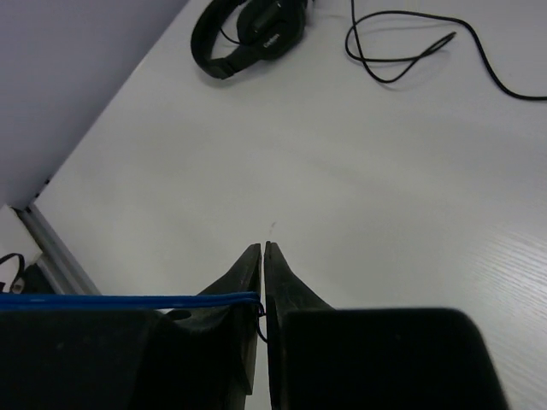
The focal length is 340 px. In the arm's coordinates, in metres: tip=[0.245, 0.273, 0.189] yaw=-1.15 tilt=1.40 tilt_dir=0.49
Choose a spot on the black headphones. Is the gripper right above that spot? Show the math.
Black headphones: at (270, 25)
Going straight down, the gripper lands at: (353, 318)
Gap right in the picture ≈ -0.040 m
Gap up in the picture ≈ 0.329 m
Picture right, in the arm's axes = (cos(yaw), sin(yaw)) = (cos(-1.15), sin(-1.15)) = (0.408, -0.913)
Picture up, in the arm's axes = (-sin(yaw), cos(yaw)) = (0.913, 0.408)
Move = gap right × picture right + gap up × picture up = -0.040 × (0.408, -0.913) + 0.329 × (0.913, 0.408) = (0.284, 0.171) m
Target = tip + move = (0.245, 0.273) + (0.284, 0.171) = (0.529, 0.444) m
Distance to move = √(0.284² + 0.171²) = 0.332 m
Lined up (within 0.02 m)? 0.332 ≥ 0.02, so no
